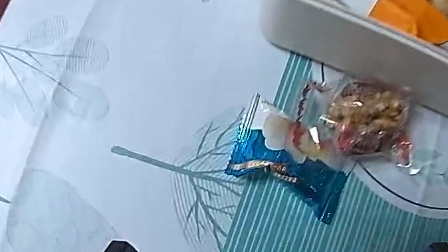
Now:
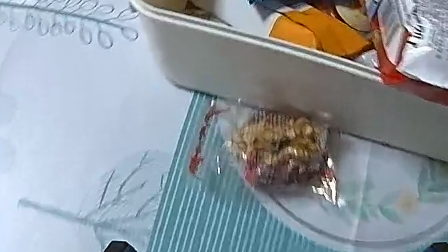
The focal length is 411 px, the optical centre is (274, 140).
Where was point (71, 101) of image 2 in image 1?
[167, 52]
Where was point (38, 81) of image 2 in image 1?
[131, 29]
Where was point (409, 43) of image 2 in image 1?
out of view
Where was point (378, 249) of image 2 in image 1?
[437, 213]
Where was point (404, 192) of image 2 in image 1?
out of view
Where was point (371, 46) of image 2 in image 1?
out of view
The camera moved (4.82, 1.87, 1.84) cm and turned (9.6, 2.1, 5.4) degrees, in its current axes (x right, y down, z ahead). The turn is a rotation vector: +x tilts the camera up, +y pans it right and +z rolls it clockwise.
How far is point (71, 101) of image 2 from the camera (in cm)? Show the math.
Match in image 1: (167, 52)
Lens distortion: too large to triangulate
Depth ≈ 23.9 cm
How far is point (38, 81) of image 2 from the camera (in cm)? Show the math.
Match in image 1: (131, 29)
Lens distortion: too large to triangulate
Depth ≈ 23.8 cm
